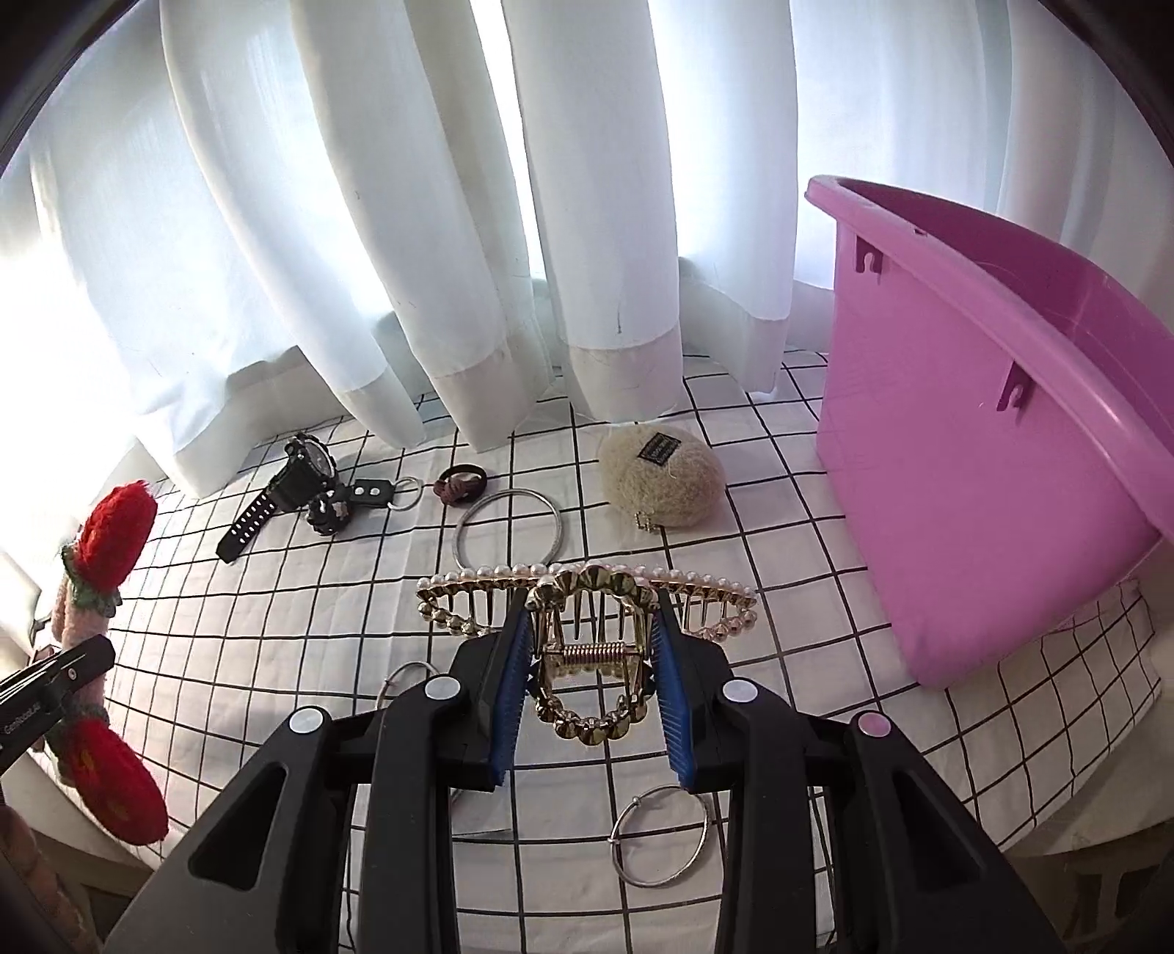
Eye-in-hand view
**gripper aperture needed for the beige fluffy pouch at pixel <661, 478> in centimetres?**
7cm

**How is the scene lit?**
Bright daylight through the curtains

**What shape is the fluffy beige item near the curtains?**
It is roughly round, like a ball.

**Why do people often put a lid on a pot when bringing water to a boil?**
A lid traps heat, so the water boils faster.

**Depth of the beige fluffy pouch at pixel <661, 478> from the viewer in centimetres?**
24cm

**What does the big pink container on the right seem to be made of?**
It seems to be made of plastic.

